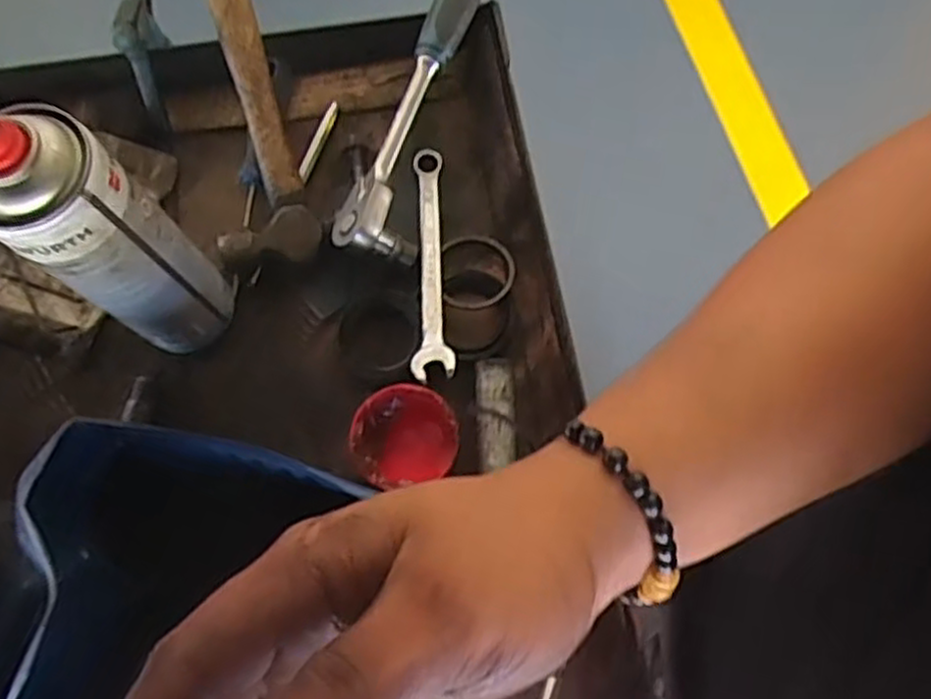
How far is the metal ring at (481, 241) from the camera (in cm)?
53.8
